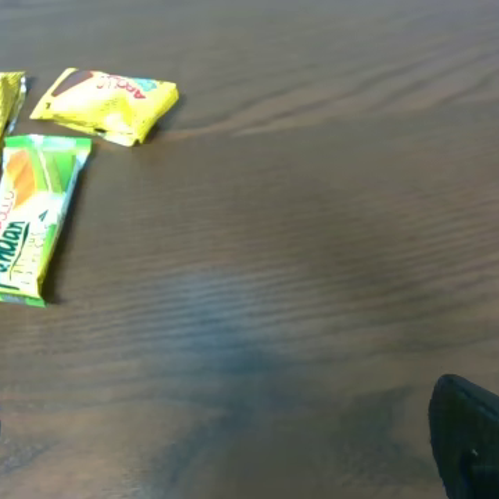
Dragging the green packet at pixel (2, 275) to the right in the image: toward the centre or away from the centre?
toward the centre
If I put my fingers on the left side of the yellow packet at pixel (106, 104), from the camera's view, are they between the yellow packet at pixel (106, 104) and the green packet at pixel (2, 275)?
yes
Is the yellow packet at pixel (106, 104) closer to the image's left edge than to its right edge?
yes
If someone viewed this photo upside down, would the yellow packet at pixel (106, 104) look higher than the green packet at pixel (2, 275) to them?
no
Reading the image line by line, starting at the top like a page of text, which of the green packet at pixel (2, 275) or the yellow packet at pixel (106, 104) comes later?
the green packet
